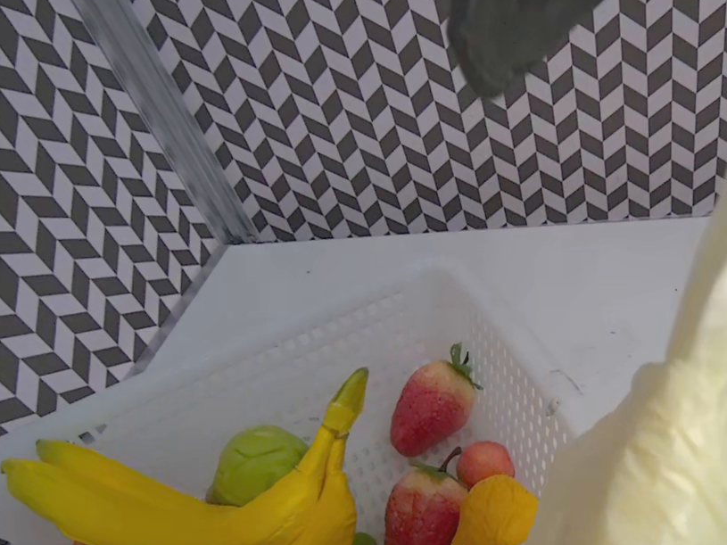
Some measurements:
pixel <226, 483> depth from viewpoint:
0.427 meters
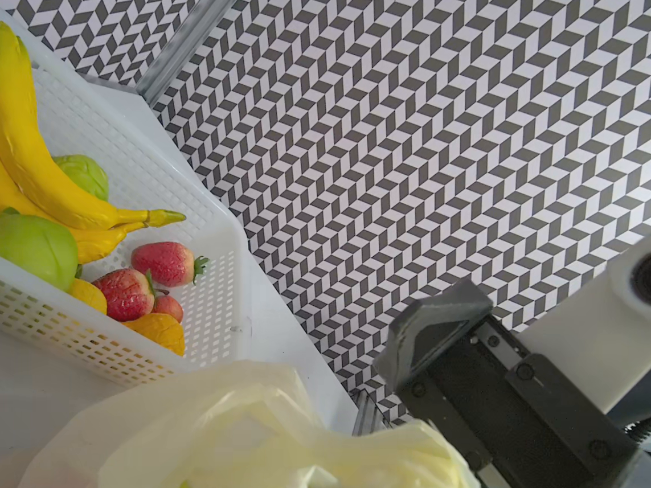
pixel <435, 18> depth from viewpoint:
0.660 meters
